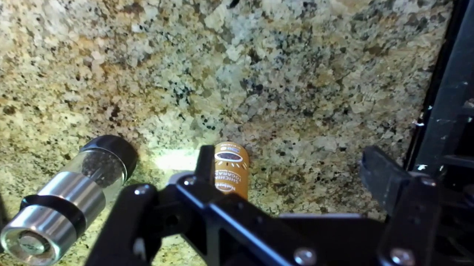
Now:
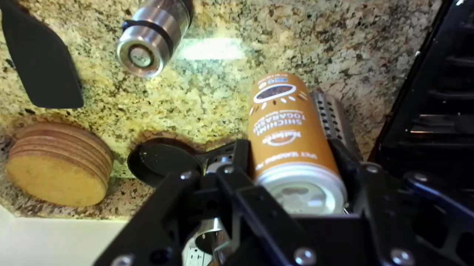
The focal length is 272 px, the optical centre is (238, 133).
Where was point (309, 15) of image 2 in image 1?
[263, 168]
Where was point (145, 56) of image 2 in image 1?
[37, 245]
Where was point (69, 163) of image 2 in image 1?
out of view
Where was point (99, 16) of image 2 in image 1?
[36, 159]
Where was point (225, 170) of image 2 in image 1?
on the gripper
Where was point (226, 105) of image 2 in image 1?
[177, 251]
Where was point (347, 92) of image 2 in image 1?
hidden
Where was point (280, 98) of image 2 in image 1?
moved
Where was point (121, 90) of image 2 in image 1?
hidden
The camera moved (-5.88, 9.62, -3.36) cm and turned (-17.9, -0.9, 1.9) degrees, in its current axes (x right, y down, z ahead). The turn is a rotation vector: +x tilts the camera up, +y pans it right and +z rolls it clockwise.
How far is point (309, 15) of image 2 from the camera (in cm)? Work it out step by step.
Same point in image 1: (263, 168)
Lens distortion: small
Without the rotation = (263, 168) rotated by (17.9, 0.9, -1.9) degrees = (267, 81)
Disparity in y = 81 - 15 = 66 px
Pixels from centre = 81 - 133 = -52 px
Depth = (focal length × move down - pixels from centre × move ahead) / disparity = (272 × 9.62 - (-52) × (-3.36)) / 66 = (2616.64 - 174.72) / 66 = 2441.92 / 66 = 37.0 cm
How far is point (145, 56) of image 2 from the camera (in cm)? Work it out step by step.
Same point in image 1: (37, 245)
Lens distortion: small
Without the rotation = (37, 245) rotated by (17.9, 0.9, -1.9) degrees = (60, 159)
Disparity in y = 159 - 56 = 103 px
Pixels from centre = 159 - 133 = 26 px
Depth = (focal length × move down - pixels from centre × move ahead) / disparity = (272 × 9.62 - 26 × (-3.36)) / 103 = (2616.64 - (-87.36)) / 103 = 2704 / 103 = 26.3 cm
